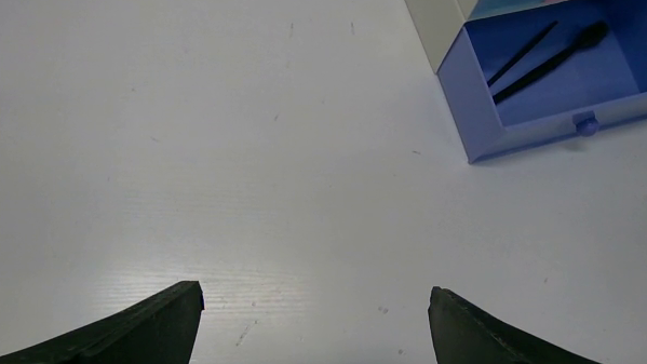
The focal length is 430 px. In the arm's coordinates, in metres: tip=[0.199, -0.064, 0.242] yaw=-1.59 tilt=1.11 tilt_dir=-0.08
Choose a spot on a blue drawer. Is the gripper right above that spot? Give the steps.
Blue drawer: at (546, 130)
Going straight down, the gripper lands at: (293, 324)
Gap right in the image ≈ 0.225 m
Gap up in the image ≈ 0.175 m
Image right, in the arm's axes = (cos(yaw), sin(yaw)) = (cos(-1.59), sin(-1.59)) = (-0.019, -1.000)
Image up, in the arm's axes = (-sin(yaw), cos(yaw)) = (1.000, -0.019)
Move = gap right · image right + gap up · image up = 0.225 · (-0.019, -1.000) + 0.175 · (1.000, -0.019) = (0.171, -0.228) m
Target = tip + move = (0.199, -0.064) + (0.171, -0.228) = (0.370, -0.292) m
Distance to move = √(0.171² + (-0.228)²) = 0.285 m
Lined up (within 0.02 m)? 0.285 ≥ 0.02, so no
